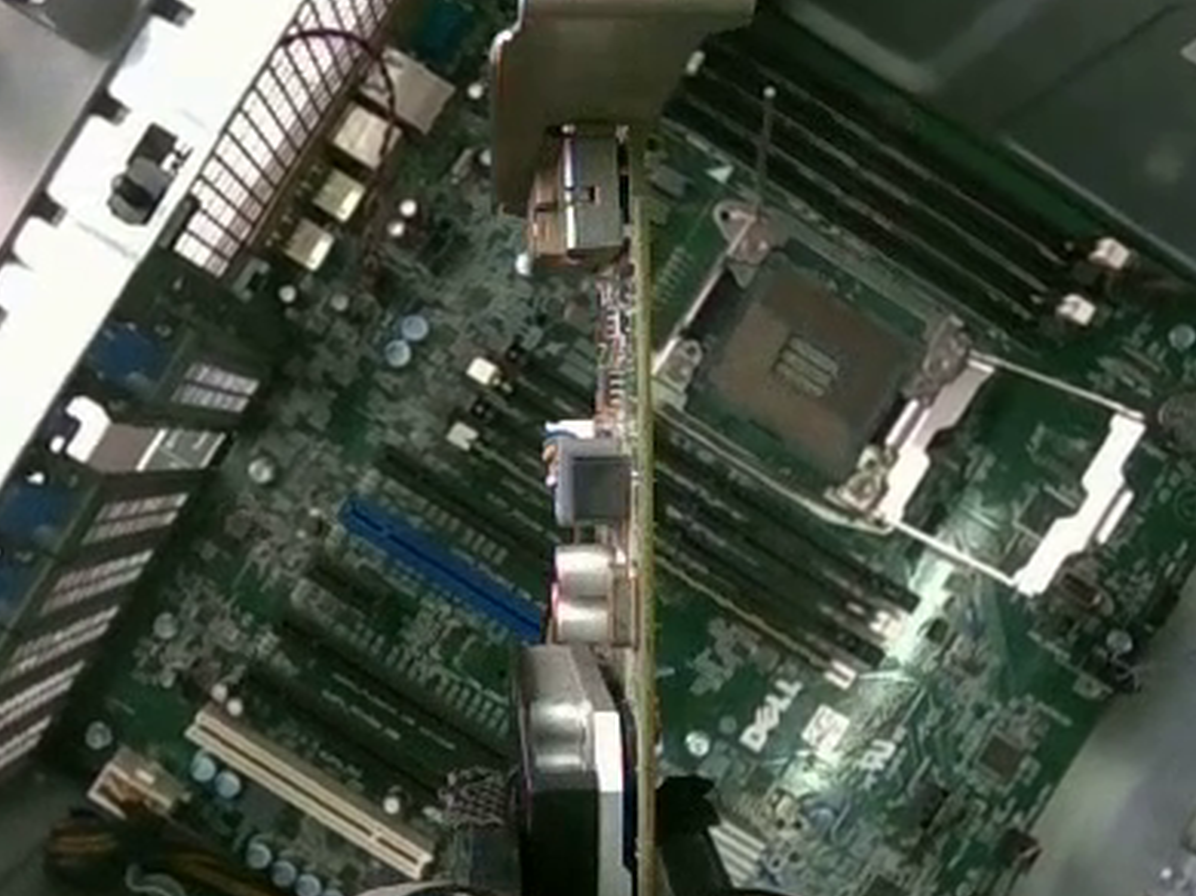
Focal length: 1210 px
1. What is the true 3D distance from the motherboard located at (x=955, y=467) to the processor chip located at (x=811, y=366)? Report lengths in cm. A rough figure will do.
approx 6 centimetres
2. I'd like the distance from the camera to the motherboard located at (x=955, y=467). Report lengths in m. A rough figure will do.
I'd estimate 0.39 metres.
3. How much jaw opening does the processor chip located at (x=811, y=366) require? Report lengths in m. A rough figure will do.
Probably around 0.05 metres.
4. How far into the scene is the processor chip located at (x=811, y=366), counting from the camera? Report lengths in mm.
Looks like 385 millimetres.
